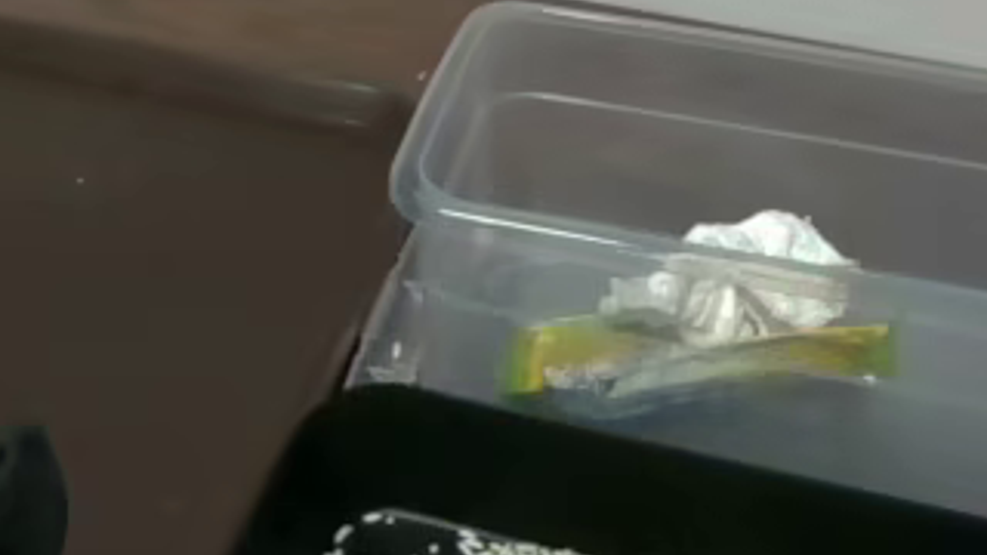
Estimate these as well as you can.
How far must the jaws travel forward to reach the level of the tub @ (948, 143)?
Something like 24.0 centimetres.
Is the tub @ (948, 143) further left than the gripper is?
No
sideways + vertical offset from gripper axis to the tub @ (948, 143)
You'd move 14.1 centimetres right and 7.3 centimetres down.
